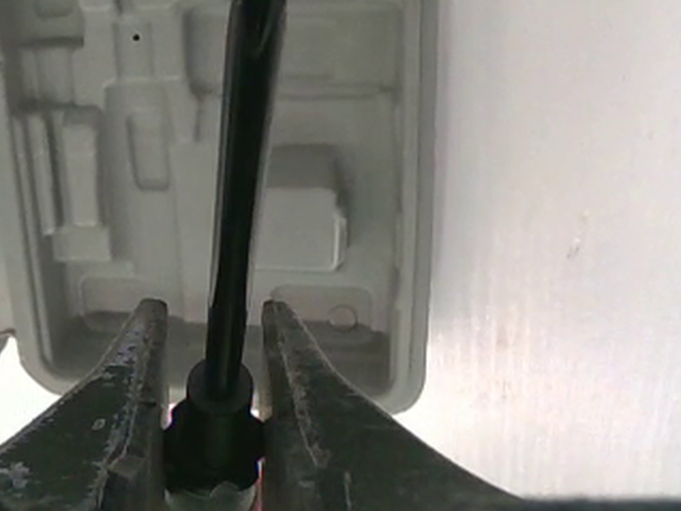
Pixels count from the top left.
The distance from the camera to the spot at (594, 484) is 276mm.
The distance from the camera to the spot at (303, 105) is 230mm.
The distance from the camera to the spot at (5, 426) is 286mm.
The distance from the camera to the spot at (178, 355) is 250mm.
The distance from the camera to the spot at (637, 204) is 243mm.
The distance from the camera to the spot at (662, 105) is 233mm.
